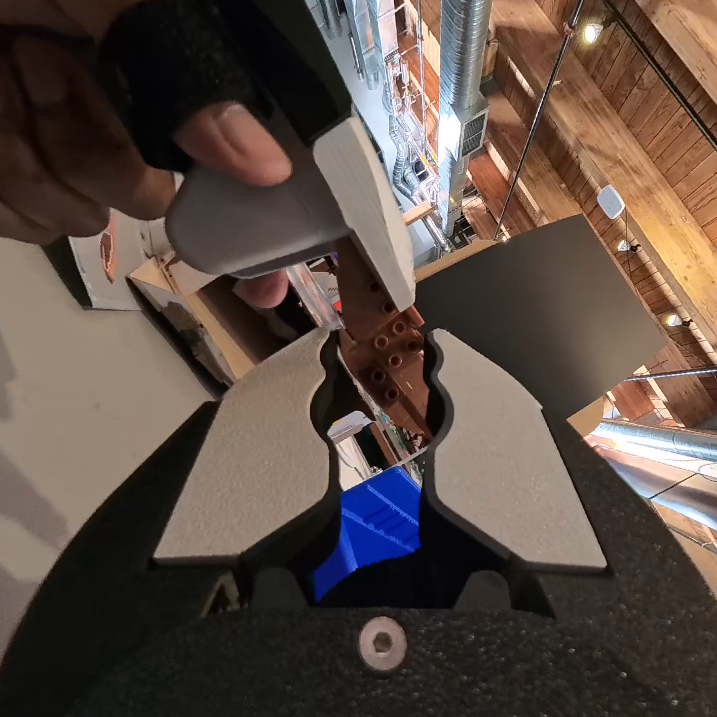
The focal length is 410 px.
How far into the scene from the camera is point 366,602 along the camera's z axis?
0.149 meters

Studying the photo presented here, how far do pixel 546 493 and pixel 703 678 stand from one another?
30mm

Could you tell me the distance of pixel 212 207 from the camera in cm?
11.2

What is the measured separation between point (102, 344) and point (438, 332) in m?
0.207

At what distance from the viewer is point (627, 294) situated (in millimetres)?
688

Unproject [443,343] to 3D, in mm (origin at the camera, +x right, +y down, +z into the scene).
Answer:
(25, -4, 117)

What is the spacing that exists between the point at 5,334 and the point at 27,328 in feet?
0.045

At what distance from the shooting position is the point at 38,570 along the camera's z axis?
149 mm

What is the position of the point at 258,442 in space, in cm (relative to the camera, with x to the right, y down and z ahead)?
(-2.0, 1.7, 8.4)

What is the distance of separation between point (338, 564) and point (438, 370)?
200 millimetres

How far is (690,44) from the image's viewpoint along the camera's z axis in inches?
79.86

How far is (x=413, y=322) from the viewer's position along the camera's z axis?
14.1 centimetres

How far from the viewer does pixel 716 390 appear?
3.778 m

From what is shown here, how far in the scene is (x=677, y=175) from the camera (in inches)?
117.26

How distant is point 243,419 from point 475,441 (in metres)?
0.050

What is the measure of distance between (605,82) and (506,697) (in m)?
4.339

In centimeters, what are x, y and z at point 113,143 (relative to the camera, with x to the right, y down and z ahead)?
(-6.7, -6.0, 11.8)

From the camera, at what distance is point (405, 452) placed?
81.04 inches
